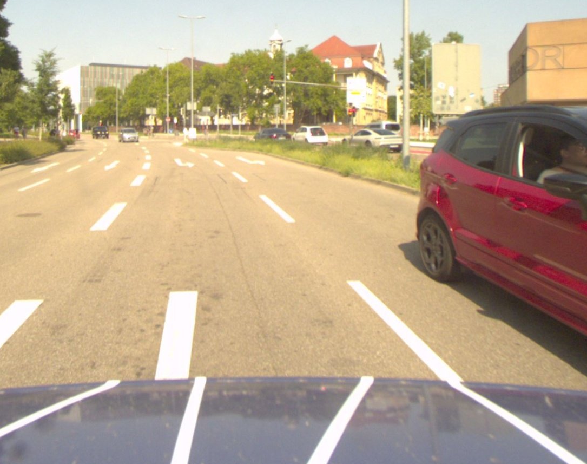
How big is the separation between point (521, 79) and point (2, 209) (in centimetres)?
3514

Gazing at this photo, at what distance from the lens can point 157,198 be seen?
37.1 ft

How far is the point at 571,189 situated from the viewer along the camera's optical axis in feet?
13.1

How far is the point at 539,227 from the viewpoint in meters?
3.56

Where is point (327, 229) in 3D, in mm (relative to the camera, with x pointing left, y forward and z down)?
(-434, 8168, -72)

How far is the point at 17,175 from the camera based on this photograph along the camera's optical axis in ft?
55.5

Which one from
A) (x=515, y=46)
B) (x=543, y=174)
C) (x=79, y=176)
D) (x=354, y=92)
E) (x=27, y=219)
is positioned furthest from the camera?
(x=354, y=92)

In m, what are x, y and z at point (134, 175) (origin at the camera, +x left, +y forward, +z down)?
(5.65, 16.60, -1.89)

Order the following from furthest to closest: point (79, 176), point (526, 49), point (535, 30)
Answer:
point (526, 49), point (535, 30), point (79, 176)

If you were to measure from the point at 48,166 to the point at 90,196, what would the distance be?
11.0 m

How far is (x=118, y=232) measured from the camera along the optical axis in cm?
775

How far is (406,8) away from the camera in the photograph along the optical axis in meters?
13.3

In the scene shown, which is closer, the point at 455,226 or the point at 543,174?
the point at 543,174

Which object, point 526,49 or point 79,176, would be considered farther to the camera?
point 526,49

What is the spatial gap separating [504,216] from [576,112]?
116 ft

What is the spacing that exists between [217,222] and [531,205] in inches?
219

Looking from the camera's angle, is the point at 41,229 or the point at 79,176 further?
the point at 79,176

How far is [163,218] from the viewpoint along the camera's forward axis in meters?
8.87

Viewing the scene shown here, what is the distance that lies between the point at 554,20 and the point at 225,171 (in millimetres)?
23945

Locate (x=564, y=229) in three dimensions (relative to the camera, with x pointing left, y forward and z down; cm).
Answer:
(-152, 330, -5)

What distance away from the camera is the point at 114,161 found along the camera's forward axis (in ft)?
76.2

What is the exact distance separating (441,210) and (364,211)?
16.1 feet

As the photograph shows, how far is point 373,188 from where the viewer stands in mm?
12852
